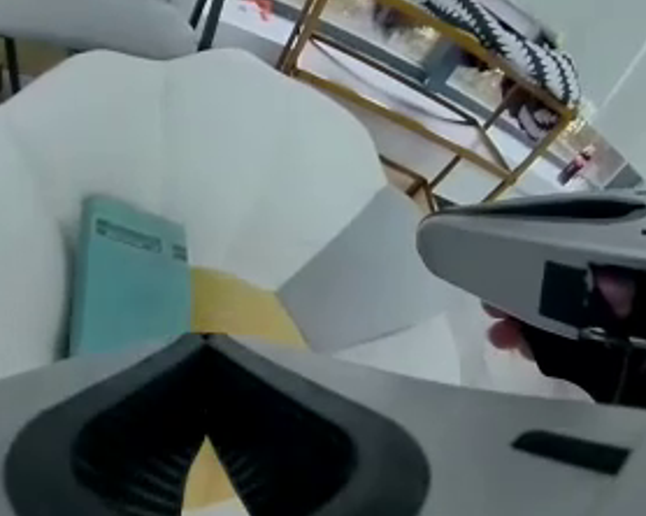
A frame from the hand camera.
Depth to pixel (275,324), please. Report lengths in centimetres. Number only.

63.6

Could you estimate how far pixel (482,254) is from the camera? Report lengths in centimetres. Number only.

13.5

So how far is pixel (465,201) from pixel (275,324)? Report lengths in centimetres. Number only.

113.3

distance from camera to pixel (465,201)? Report lengths in centimetres. Number only.

148.7

What's the range from the camera to pixel (110,110)? Report lengths in centimetres. Number only.

38.8

Is pixel (493,66) nearer the camera than pixel (391,152), or is it the reverse?

pixel (493,66)

What's the as-the-crow-flies distance from pixel (154,361) to pixel (493,66)? Report lengths in centimetres. Number only.

81.5

